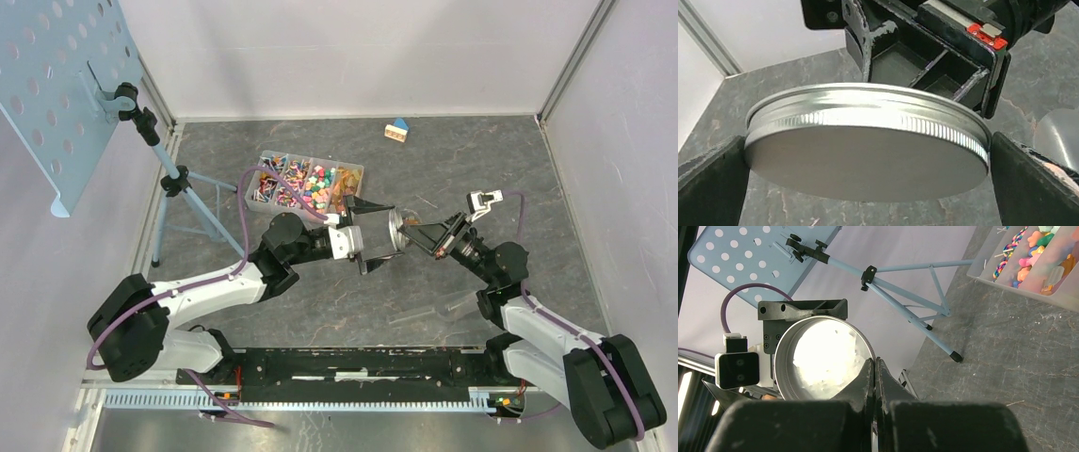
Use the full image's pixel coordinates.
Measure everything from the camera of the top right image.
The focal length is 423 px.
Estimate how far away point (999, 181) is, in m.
0.139
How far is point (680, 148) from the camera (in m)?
0.738
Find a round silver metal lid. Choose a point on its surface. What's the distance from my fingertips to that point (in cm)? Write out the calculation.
Where the fingertips would meet: at (868, 144), depth ≈ 14.9 cm
Round silver metal lid: at (868, 150), depth ≈ 12.8 cm
Forward = object depth - fingertip depth = 12.8 - 14.9 = -2.1 cm
Right of the fingertips ≈ 0.0 cm
Down from the fingertips ≈ -0.1 cm
Straight-line distance = sqrt(forward^2 + right^2 + down^2) = sqrt((-2.1)^2 + 0.0^2 + (-0.1)^2) = 2.1 cm
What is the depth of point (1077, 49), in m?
0.523
